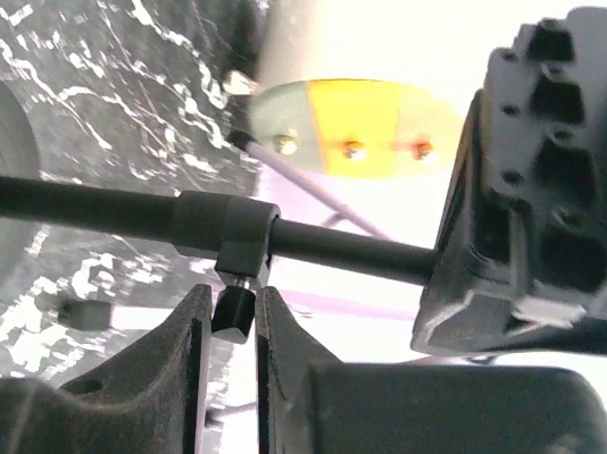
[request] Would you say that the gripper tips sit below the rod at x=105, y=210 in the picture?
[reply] yes
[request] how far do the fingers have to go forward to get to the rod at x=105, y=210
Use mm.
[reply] 35 millimetres
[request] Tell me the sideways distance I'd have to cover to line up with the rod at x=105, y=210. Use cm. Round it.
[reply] 4 centimetres left
